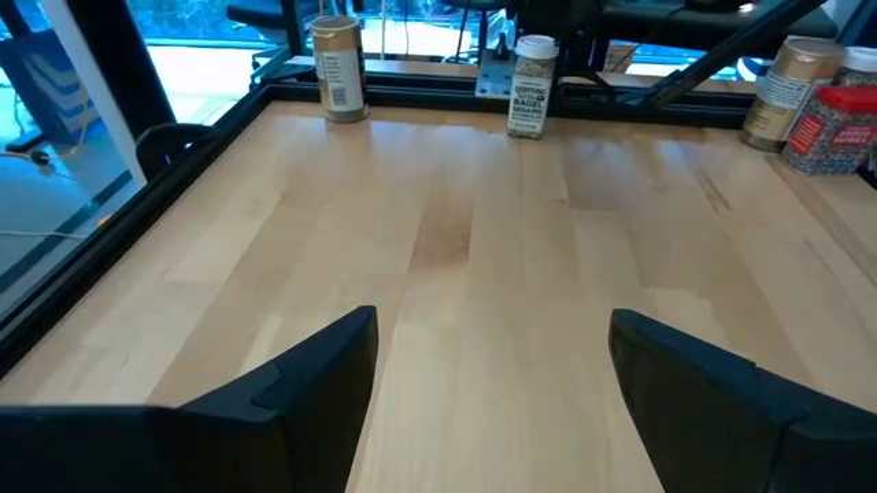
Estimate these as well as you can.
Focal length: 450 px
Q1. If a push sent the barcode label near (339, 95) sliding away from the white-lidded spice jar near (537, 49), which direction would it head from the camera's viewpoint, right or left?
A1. Left

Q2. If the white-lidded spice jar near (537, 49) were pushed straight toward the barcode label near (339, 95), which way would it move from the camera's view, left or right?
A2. Left

